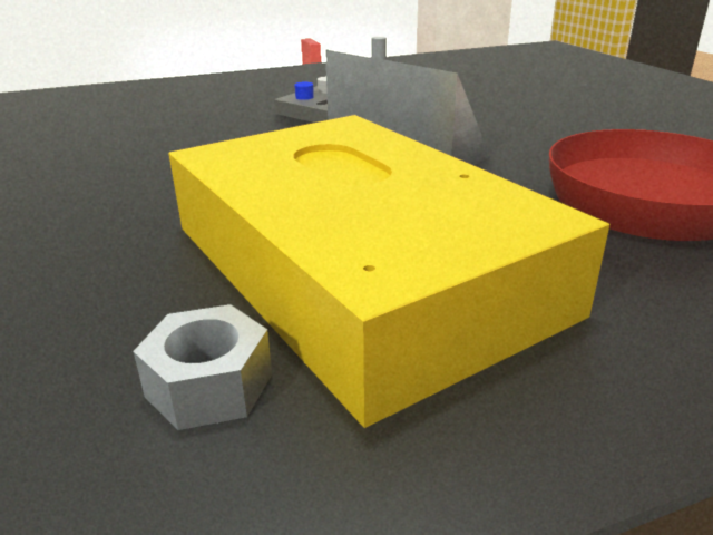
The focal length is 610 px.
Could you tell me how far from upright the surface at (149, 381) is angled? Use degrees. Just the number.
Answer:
0
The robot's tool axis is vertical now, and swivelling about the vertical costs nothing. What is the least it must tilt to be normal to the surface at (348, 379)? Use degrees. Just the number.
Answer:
90
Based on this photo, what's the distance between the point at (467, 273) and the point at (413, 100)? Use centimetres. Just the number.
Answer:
21
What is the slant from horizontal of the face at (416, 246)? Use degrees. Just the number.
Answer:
0
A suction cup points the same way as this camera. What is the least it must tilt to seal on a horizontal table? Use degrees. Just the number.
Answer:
60
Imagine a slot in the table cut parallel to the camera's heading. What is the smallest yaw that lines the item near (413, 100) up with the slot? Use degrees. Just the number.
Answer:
45
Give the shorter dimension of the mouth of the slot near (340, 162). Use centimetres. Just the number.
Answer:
3
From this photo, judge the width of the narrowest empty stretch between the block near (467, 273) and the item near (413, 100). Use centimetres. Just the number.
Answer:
5
